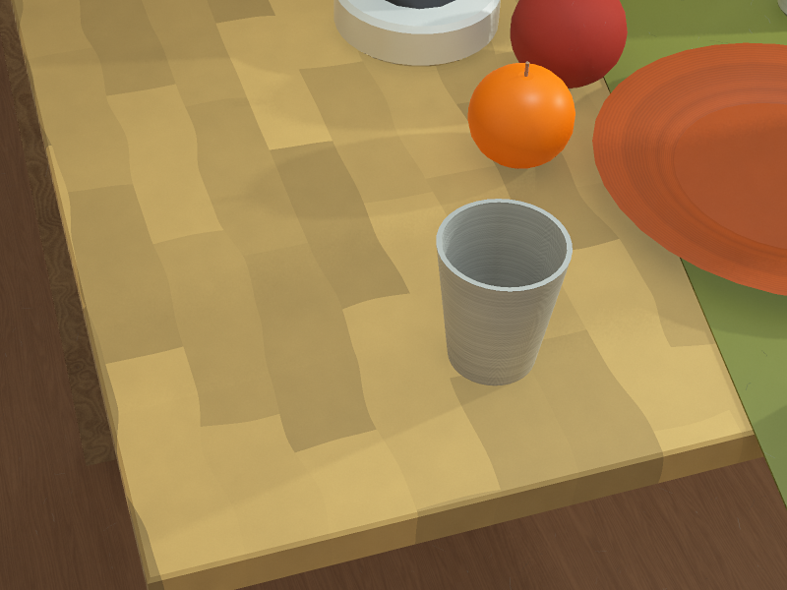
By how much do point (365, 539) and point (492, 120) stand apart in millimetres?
303

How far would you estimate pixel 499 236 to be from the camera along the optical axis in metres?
0.803

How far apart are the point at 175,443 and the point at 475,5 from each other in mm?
425

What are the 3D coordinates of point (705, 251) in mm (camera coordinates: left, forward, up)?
(-193, 872, 27)

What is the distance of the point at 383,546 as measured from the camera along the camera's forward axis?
29.59 inches

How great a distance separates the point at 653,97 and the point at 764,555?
1.020 meters

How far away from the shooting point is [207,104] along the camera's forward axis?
987mm

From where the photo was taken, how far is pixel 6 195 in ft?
7.523

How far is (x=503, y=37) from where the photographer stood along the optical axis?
41.57 inches

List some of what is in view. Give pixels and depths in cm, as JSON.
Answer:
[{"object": "cup", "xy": [500, 257], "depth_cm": 81.2}]

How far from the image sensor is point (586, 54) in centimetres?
96.2

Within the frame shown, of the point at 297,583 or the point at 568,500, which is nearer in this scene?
the point at 568,500

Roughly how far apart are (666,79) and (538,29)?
10.5 cm

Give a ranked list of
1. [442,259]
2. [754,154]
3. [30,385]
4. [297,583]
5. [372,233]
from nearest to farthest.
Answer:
[442,259], [372,233], [754,154], [297,583], [30,385]

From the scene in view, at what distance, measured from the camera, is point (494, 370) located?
79.6 centimetres

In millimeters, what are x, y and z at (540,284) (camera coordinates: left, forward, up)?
(-78, 743, 5)

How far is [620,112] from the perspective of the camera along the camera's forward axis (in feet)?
3.176
